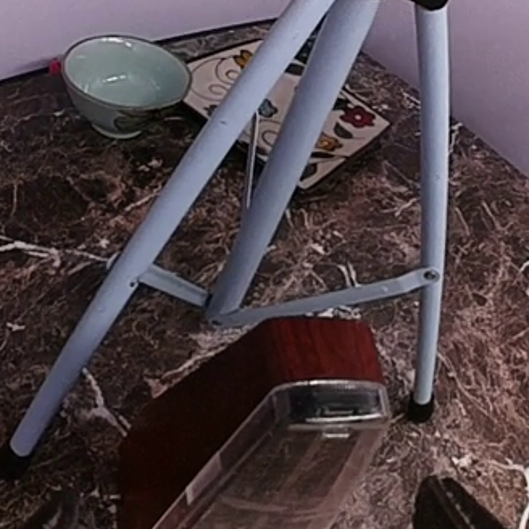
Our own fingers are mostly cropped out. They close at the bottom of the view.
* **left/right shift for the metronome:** 0.3 cm to the left
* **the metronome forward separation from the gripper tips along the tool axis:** 5.3 cm
